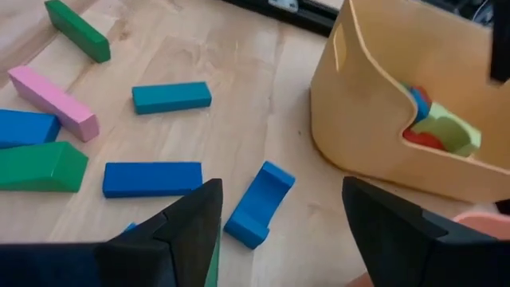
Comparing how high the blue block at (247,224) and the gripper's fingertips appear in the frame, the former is lower.
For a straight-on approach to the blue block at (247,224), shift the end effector 1.7 cm to the left and 6.1 cm down.
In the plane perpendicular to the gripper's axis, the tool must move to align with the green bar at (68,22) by 19.6 cm to the left and 7.8 cm up.
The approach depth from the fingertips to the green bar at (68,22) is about 17.9 cm.
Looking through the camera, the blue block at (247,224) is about 18.1 cm away.
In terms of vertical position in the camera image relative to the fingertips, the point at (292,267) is further down.
